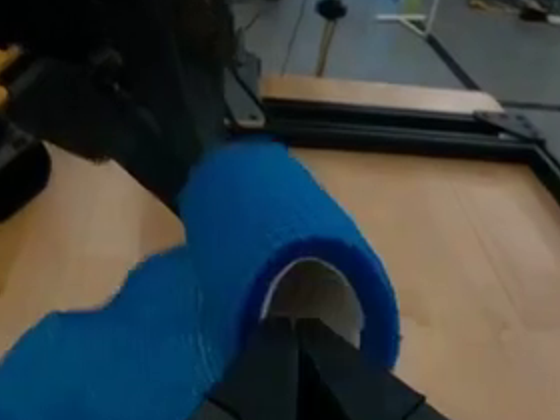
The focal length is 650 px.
1. the camera and point [445, 135] less than 100 cm apart?
yes
2. Would point [277, 413] be more than 3 cm from the camera in this shot?
yes
3. What's the length of the vector from point [469, 363] to point [543, 187]? No need to be exact. Reply in plain English.
It comes to 28 cm.
4. what is distance of point [489, 401] to the camera
No need to be exact. Reply in plain English.
41 cm or so.
5. Ranking point [521, 27] and point [9, 233] by distance from the camera, which comes out farther? Reply in plain English.
Point [521, 27] lies farther out.
